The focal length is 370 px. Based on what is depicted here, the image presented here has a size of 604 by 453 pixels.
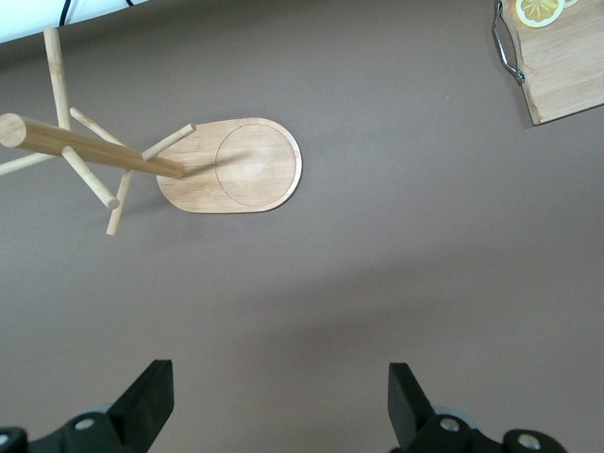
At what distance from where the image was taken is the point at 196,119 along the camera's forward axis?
53.7 centimetres

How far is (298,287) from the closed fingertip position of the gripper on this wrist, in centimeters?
37.8

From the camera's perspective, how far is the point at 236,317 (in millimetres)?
552

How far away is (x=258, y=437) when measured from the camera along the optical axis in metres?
0.562

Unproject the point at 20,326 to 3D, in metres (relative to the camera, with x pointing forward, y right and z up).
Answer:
(0.581, -0.456, -0.153)

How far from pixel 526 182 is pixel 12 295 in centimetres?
79.7

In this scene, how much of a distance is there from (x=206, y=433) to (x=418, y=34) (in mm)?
672

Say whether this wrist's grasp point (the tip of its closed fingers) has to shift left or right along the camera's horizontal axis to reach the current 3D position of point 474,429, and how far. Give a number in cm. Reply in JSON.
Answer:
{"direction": "right", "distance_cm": 5.9}

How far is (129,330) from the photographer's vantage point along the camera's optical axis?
567mm

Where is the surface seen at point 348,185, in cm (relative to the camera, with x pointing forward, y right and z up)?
(52.6, 6.3, 6.5)

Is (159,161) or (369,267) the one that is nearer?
(159,161)

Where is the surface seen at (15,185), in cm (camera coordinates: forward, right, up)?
(56.6, -45.2, 7.1)

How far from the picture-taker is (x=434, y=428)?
4.04 inches

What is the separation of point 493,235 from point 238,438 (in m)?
0.489

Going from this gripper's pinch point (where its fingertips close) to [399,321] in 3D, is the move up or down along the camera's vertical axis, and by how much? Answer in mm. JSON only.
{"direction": "down", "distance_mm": 70}

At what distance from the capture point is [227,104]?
532 mm

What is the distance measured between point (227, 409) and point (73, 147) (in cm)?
43.8

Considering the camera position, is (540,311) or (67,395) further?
(67,395)

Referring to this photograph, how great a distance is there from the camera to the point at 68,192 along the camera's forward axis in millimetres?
561

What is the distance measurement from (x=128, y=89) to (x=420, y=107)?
427 millimetres

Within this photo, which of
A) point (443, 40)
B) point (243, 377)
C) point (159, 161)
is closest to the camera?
point (159, 161)

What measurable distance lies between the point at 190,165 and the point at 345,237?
0.824 feet

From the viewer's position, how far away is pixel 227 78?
52.9cm

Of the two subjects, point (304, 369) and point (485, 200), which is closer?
point (485, 200)

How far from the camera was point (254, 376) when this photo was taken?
556mm

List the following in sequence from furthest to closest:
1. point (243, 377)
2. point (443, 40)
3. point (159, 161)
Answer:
point (243, 377) > point (443, 40) > point (159, 161)

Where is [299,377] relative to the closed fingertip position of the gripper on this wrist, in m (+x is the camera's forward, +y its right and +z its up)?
(0.386, 0.002, -0.160)
